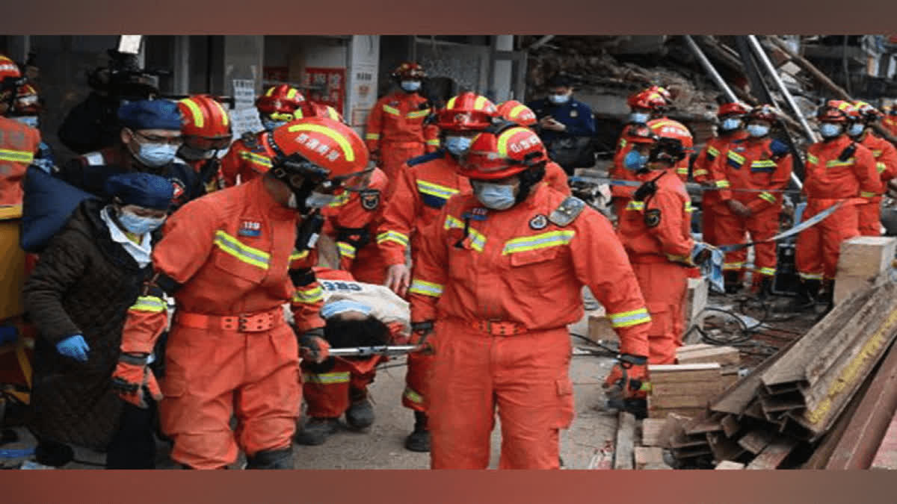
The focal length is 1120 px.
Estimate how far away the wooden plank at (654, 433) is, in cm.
693.8
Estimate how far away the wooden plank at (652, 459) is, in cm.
664.1
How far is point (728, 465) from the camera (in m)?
6.03
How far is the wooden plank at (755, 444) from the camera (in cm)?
622.7
